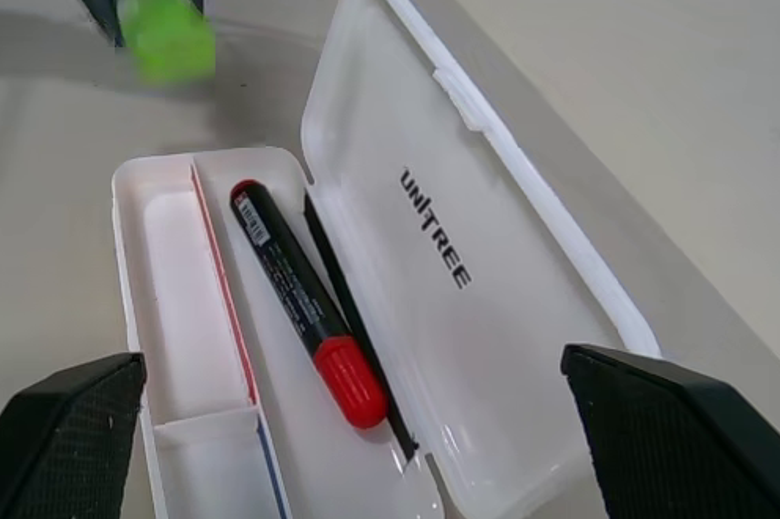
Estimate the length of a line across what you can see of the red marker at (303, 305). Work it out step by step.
True size: about 1.7 cm
Opposite edges: (288, 314), (327, 293)
Size in pixels = sqrt((327 - 288)^2 + (314 - 293)^2) = 44 px
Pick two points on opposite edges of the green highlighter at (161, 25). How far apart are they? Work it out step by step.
True size: about 3.1 cm
Opposite edges: (122, 35), (203, 16)
Size in pixels = sqrt((203 - 122)^2 + (35 - 16)^2) = 83 px
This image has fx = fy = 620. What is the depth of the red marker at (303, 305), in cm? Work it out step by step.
Depth = focal length * true size / size in pixels = 620 * 1.7 / 44 = 24.0 cm
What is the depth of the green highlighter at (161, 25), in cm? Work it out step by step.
Depth = focal length * true size / size in pixels = 620 * 3.1 / 83 = 23.2 cm
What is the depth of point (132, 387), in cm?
9.6
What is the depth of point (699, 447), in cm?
6.9
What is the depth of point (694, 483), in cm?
6.9
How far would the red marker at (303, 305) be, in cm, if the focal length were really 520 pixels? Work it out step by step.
Depth = focal length * true size / size in pixels = 520 * 1.7 / 44 = 20.1 cm
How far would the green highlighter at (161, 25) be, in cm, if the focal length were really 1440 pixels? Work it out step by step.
Depth = focal length * true size / size in pixels = 1440 * 3.1 / 83 = 53.8 cm
